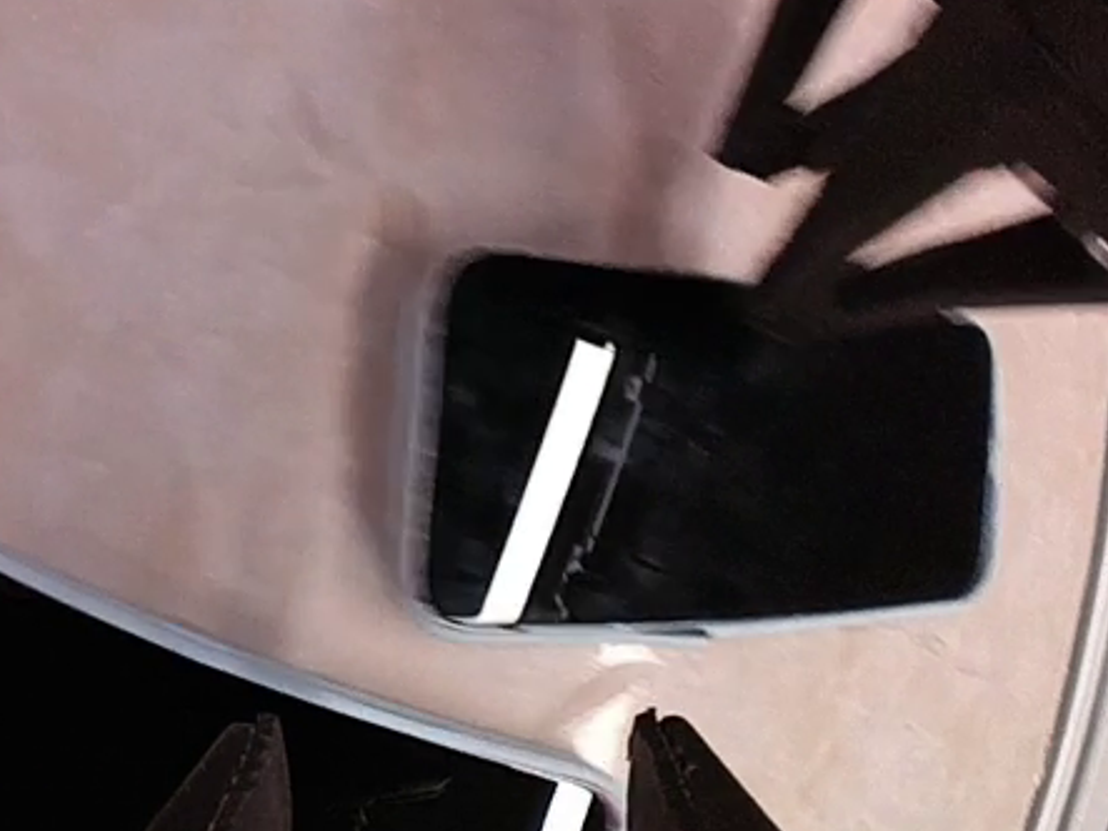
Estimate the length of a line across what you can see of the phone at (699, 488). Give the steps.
True size ≈ 7.5 cm
Edges: (697, 634), (702, 279)
Apparent size = √((702 - 697)² + (634 - 279)²) = 355 px
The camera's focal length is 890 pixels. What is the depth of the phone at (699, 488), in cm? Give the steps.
Distance from the camera = focal length × true size / apparent size = 890 × 7.5 / 355 = 18.8 cm
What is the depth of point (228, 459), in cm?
16.9
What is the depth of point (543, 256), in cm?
18.9
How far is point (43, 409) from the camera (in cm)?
16.3
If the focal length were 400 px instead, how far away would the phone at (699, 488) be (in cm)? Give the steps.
Distance from the camera = focal length × true size / apparent size = 400 × 7.5 / 355 = 8.5 cm
